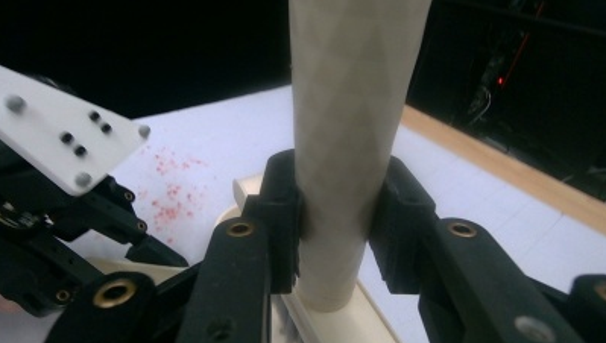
Prompt: Looking at this photo, what's the depth of the spot at (363, 152)? Give it in cm.
Response: ~7.2 cm

Prompt: What is the true 3D distance from the spot at (261, 137) to the spot at (318, 320)? Give it in cm.
Response: ~30.8 cm

Prompt: What's the front-to-back distance from the spot at (261, 137) to the spot at (580, 160), relative to the camera? Give it in cm.
Response: ~103.9 cm

Prompt: Estimate the camera's range to the spot at (318, 320). Give it in cm.
Response: ~12.4 cm

